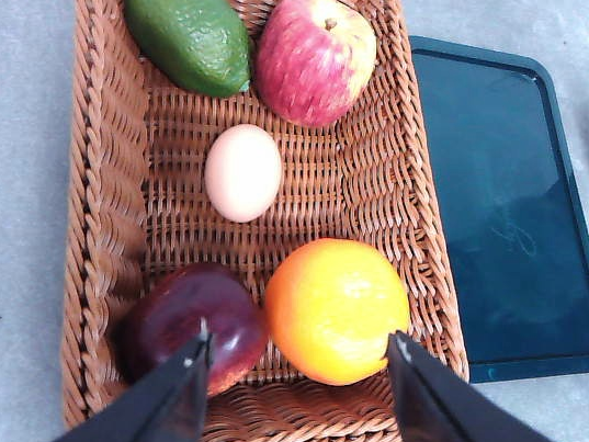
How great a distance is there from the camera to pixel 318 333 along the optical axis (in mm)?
240

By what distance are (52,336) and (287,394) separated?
127 millimetres

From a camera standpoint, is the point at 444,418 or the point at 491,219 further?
the point at 491,219

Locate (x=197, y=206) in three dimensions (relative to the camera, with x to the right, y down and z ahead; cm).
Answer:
(-5.8, -0.9, 30.0)

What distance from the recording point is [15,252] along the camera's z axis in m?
0.27

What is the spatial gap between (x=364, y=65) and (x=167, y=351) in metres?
0.19

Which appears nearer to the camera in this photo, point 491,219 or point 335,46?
point 335,46

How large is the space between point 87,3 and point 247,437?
22.5 cm

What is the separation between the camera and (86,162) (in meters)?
0.23

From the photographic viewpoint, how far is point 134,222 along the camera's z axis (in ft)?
0.88

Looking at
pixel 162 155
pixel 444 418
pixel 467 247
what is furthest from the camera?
pixel 467 247

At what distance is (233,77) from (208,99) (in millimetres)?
36

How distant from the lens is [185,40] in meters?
0.28

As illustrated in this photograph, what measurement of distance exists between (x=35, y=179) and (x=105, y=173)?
0.233 ft

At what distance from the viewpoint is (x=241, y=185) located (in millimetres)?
271

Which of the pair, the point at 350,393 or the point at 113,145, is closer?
the point at 113,145

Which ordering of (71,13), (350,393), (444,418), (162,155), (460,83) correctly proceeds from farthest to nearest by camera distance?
(460,83) > (71,13) > (162,155) > (350,393) > (444,418)

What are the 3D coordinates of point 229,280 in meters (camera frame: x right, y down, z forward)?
(-0.030, 0.028, 0.235)

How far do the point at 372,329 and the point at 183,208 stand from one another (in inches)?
5.19

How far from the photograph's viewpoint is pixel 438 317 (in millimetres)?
275

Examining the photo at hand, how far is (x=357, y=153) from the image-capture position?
1.095ft

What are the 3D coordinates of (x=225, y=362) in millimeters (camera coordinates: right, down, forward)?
(-31, 63, 221)

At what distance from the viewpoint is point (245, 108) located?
1.086 feet
